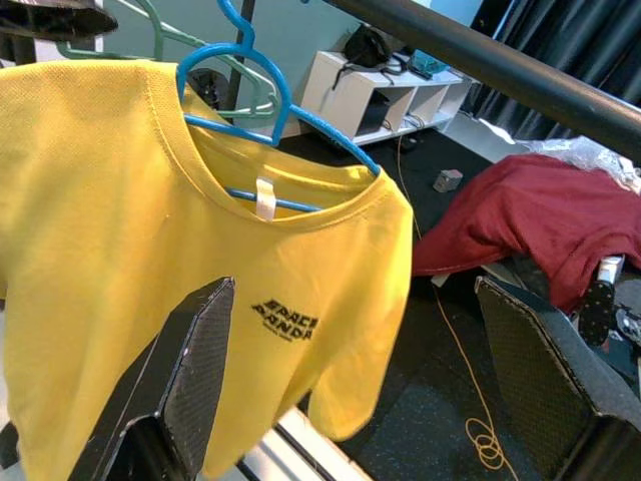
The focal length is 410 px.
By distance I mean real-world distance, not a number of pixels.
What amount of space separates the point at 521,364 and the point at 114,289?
316mm

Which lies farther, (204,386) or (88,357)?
(88,357)

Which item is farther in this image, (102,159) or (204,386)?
(102,159)

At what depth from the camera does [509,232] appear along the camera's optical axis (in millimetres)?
1183

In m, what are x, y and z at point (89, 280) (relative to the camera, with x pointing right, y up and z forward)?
(-0.186, -0.035, 0.329)

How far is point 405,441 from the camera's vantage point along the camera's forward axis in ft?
3.379

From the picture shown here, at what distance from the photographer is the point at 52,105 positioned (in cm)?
25.9

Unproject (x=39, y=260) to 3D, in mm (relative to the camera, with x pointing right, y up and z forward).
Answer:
(-219, -19, 318)

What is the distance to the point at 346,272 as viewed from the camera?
0.366 metres

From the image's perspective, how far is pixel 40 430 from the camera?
0.426 m

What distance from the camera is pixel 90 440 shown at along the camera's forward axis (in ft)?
0.213

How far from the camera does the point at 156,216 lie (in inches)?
11.88

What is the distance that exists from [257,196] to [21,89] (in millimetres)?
160

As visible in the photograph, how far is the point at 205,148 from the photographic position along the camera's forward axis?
309 mm

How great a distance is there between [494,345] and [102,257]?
302 mm

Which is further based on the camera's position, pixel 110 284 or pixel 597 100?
pixel 110 284

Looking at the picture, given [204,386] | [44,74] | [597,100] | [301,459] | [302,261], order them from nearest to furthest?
[204,386], [597,100], [44,74], [302,261], [301,459]

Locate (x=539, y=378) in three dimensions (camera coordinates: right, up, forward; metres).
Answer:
(0.043, -0.028, 0.080)

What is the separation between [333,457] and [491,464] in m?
0.433

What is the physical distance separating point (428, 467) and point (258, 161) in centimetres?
97.7

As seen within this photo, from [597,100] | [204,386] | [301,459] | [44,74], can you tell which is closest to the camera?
[204,386]

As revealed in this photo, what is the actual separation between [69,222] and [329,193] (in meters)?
0.197

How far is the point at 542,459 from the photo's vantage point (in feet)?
0.253
